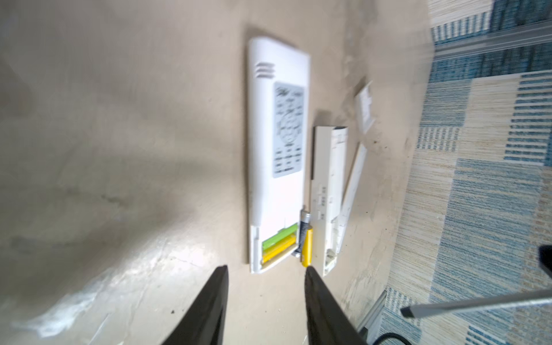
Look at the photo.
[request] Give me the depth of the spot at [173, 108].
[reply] 3.8 inches
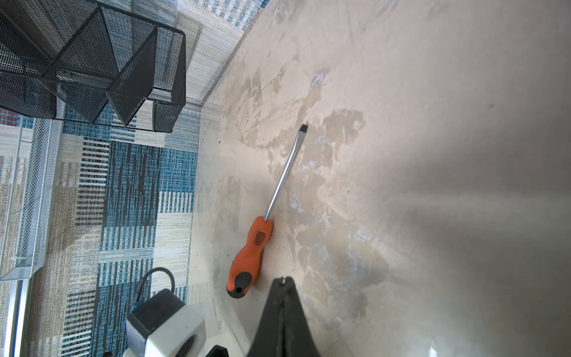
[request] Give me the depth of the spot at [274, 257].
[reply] 8.2 inches
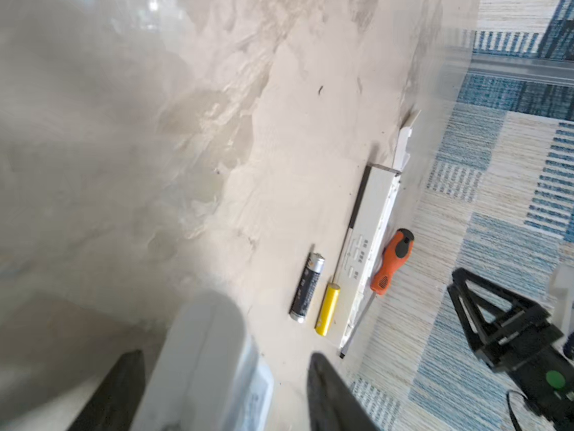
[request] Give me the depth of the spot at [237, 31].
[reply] 3.9 inches
